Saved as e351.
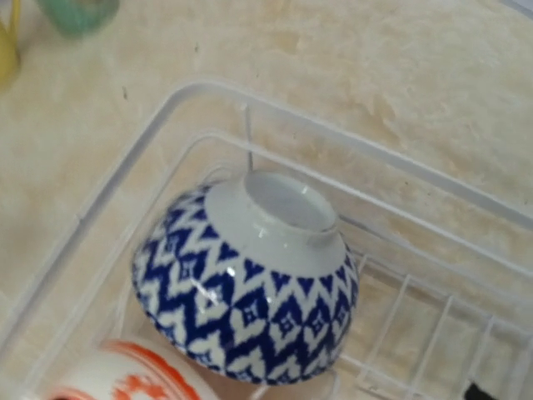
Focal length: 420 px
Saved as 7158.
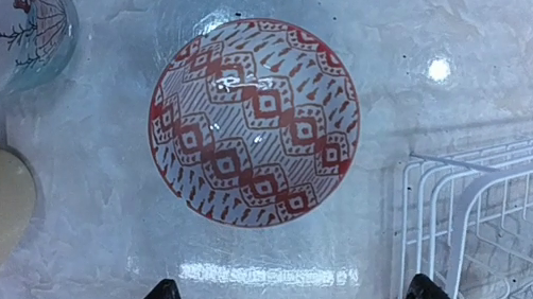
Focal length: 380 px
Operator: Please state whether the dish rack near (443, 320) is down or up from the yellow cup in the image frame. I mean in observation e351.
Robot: down
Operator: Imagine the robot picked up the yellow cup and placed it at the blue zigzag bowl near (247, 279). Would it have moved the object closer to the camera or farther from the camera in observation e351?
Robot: closer
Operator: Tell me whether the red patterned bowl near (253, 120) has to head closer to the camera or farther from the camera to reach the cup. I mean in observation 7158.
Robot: closer
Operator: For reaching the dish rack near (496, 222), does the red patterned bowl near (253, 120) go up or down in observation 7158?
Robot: down
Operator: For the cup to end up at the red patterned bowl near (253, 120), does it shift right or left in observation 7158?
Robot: right
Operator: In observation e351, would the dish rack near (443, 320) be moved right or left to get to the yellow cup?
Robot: left
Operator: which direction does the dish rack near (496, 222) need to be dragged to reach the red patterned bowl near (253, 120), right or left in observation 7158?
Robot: left
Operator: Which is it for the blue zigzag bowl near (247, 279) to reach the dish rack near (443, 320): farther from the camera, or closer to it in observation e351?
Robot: farther
